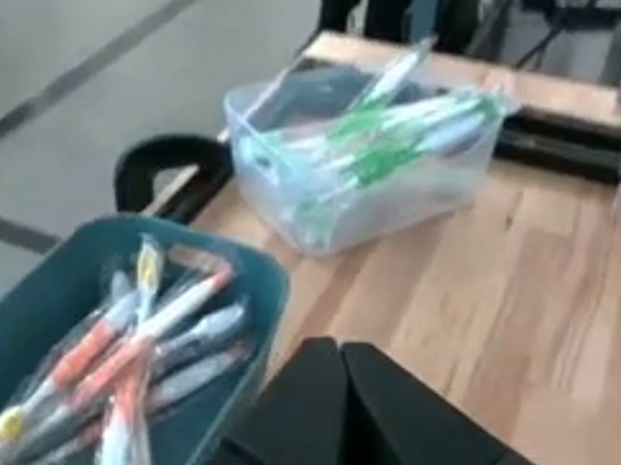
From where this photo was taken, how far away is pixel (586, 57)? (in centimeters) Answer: The camera is 268.1 cm from pixel (586, 57).
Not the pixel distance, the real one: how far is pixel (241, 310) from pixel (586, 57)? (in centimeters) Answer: I get 243.6 cm.
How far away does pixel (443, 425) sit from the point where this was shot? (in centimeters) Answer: Maybe 8.0 cm.
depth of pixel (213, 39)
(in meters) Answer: 2.956 m from the camera.
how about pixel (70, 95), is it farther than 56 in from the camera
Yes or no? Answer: Yes.
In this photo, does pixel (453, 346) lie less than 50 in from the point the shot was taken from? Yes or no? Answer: Yes.
